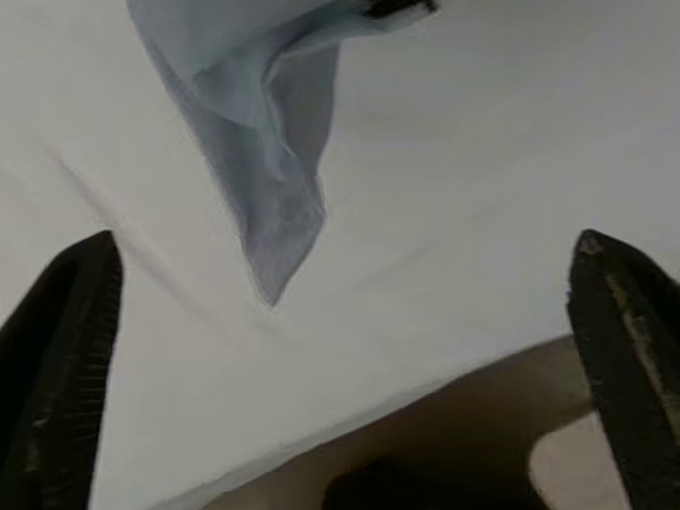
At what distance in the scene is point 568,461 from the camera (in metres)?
0.33

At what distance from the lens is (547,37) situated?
23.8 cm

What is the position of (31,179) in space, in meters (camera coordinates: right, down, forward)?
(-0.131, -0.032, 0.330)

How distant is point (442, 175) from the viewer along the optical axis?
0.861 ft

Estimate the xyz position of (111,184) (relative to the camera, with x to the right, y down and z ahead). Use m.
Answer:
(-0.092, -0.028, 0.314)

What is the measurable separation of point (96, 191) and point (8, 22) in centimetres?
7.6

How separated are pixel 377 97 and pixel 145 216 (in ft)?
0.35

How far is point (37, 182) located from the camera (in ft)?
1.08

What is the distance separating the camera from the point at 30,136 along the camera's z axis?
1.064ft

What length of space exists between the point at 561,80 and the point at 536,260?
2.29 inches

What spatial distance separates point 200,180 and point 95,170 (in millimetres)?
48

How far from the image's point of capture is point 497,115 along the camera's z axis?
250mm

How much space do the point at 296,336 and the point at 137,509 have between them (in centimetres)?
14.0

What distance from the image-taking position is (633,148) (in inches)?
9.54

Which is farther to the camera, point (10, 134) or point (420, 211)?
point (10, 134)

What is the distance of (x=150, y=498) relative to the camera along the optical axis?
36.7 cm

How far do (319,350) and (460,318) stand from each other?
0.06 metres

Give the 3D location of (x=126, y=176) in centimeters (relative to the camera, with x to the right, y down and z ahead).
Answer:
(-8.5, -3.0, 31.1)

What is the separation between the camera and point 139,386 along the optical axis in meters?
0.34
